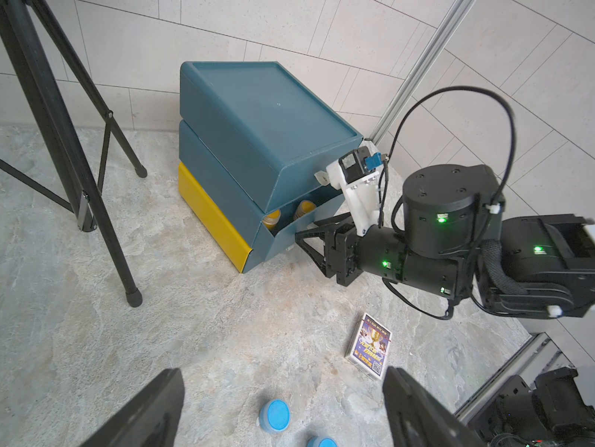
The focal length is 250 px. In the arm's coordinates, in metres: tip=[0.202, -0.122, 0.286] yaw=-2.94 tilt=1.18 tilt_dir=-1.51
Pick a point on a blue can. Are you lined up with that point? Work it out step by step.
Blue can: at (273, 412)
Spot straight below the gripper: (206, 429)
Gap right in the picture ≈ 0.075 m
Gap up in the picture ≈ 0.016 m
Picture right, in the arm's axes = (cos(yaw), sin(yaw)) = (cos(-2.94), sin(-2.94)) = (-0.980, -0.200)
Picture up, in the arm's axes = (-sin(yaw), cos(yaw)) = (0.200, -0.980)
Move = gap right · picture right + gap up · picture up = 0.075 · (-0.980, -0.200) + 0.016 · (0.200, -0.980) = (-0.070, -0.031) m
New position = tip + move = (0.202, -0.122) + (-0.070, -0.031) = (0.132, -0.153) m
Distance to move = √((-0.070)² + (-0.031)²) = 0.077 m
Lined up (within 0.02 m)? 0.077 ≥ 0.02, so no
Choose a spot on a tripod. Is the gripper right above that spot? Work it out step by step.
Tripod: at (10, 16)
Spot straight below the gripper: (206, 429)
Gap right in the picture ≈ -0.201 m
Gap up in the picture ≈ 0.199 m
Picture right, in the arm's axes = (cos(yaw), sin(yaw)) = (cos(-2.94), sin(-2.94)) = (-0.980, -0.200)
Picture up, in the arm's axes = (-sin(yaw), cos(yaw)) = (0.200, -0.980)
Move = gap right · picture right + gap up · picture up = -0.201 · (-0.980, -0.200) + 0.199 · (0.200, -0.980) = (0.237, -0.155) m
New position = tip + move = (0.202, -0.122) + (0.237, -0.155) = (0.439, -0.277) m
Distance to move = √(0.237² + (-0.155)²) = 0.283 m
Lined up (within 0.02 m)? 0.283 ≥ 0.02, so no
